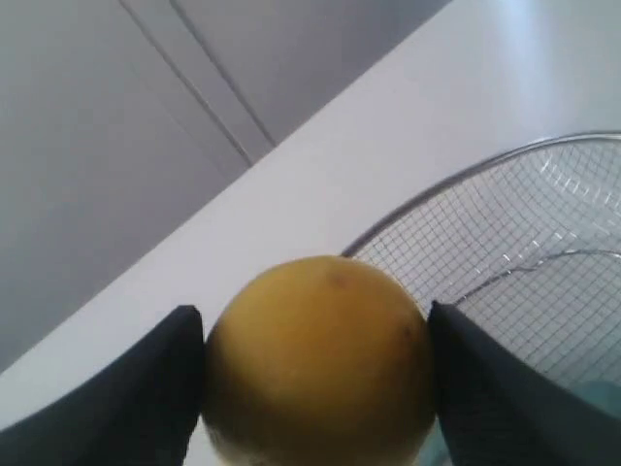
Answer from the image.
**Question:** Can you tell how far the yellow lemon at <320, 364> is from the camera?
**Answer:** ~9.6 centimeters

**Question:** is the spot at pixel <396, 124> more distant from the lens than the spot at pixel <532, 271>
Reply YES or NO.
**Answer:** YES

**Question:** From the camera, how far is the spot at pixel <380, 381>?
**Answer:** ~9.7 centimeters

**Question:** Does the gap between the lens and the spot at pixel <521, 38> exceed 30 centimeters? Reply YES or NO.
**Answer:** YES

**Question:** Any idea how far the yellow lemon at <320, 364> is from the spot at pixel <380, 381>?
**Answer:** ~1.3 centimeters

